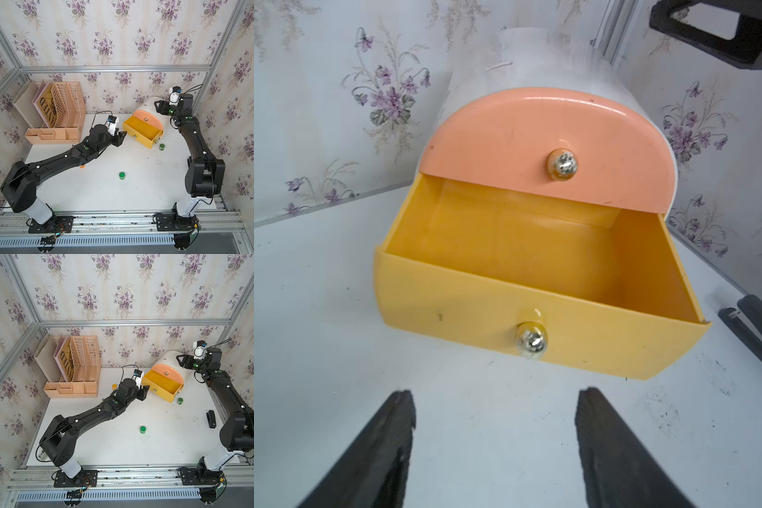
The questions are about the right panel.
Q: need to line the fingers up with the open yellow drawer @ (467, 319), which way, left or right?
A: left
Q: How far off is the open yellow drawer @ (467, 319) from whoever took this picture? Give it in centimetres. A rough figure will do. Digits only.
A: 22
